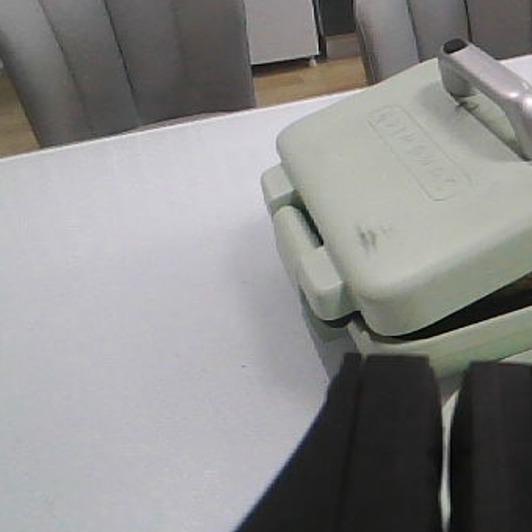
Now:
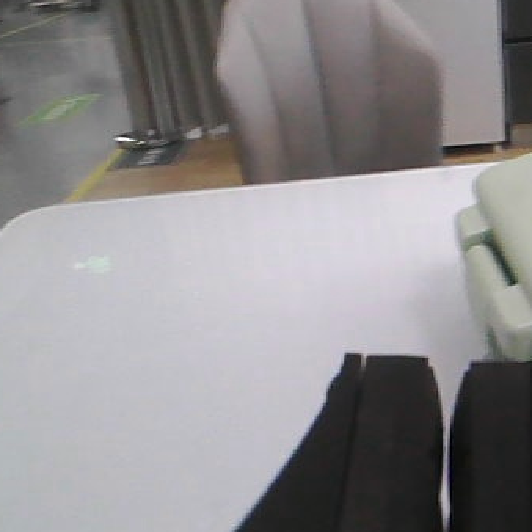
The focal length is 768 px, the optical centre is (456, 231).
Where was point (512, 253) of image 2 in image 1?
[316, 214]
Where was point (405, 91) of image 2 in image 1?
[205, 17]
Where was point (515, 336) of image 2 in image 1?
[323, 297]
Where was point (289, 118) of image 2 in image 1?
[78, 55]
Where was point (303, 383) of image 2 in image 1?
[127, 359]
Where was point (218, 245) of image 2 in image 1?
[15, 220]
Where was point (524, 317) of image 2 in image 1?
[330, 279]
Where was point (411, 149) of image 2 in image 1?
[221, 78]
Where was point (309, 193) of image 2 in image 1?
[110, 151]
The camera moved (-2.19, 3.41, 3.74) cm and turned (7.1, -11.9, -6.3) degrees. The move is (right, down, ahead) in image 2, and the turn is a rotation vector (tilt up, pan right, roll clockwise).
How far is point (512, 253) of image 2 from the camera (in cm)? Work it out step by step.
In image 1: (316, 214)
Lens distortion: small
With the camera's turn undone = (316, 214) rotated by (-7.1, 11.9, 6.3) degrees = (474, 303)
Parallax in y = 303 - 253 = 50 px
Pixels from centre = 303 - 231 = 72 px
Depth = (focal length · move down - pixels from centre · move ahead) / parallax = (768 · 3.41 - 72 · 3.74) / 50 = (2618.88 - 269.28) / 50 = 2349.6 / 50 = 47.0 cm
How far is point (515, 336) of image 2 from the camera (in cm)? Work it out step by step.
In image 1: (323, 297)
Lens distortion: small
With the camera's turn undone = (323, 297) rotated by (-7.1, 11.9, 6.3) degrees = (471, 386)
Parallax in y = 386 - 336 = 50 px
Pixels from centre = 386 - 231 = 155 px
Depth = (focal length · move down - pixels from centre · move ahead) / parallax = (768 · 3.41 - 155 · 3.74) / 50 = (2618.88 - 579.7) / 50 = 2039.18 / 50 = 40.8 cm
